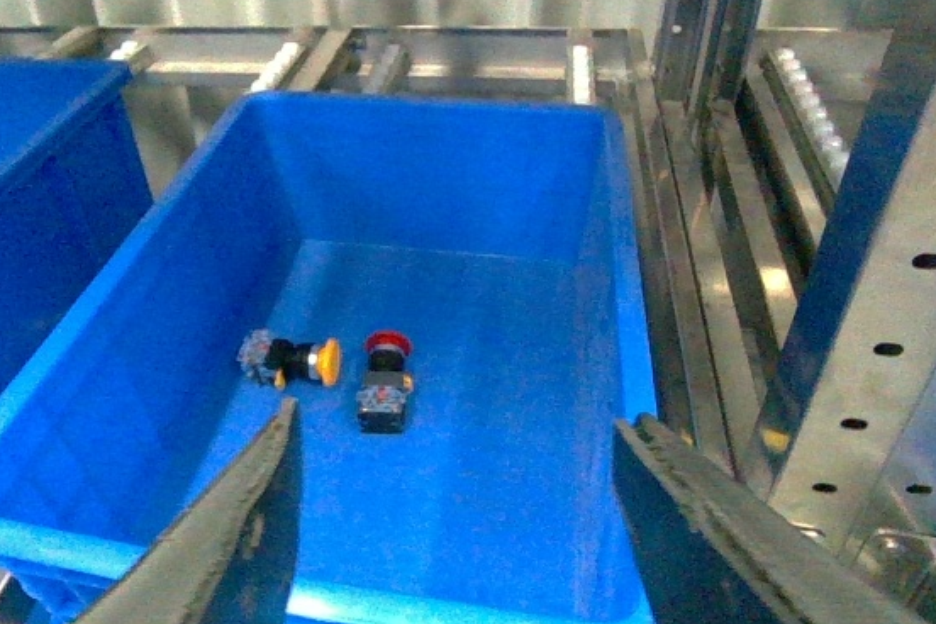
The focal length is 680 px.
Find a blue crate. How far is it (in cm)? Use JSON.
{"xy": [506, 284], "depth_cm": 67.8}
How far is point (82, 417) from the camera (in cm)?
39.8
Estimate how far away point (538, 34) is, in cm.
105.0
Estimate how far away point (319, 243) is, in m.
0.741
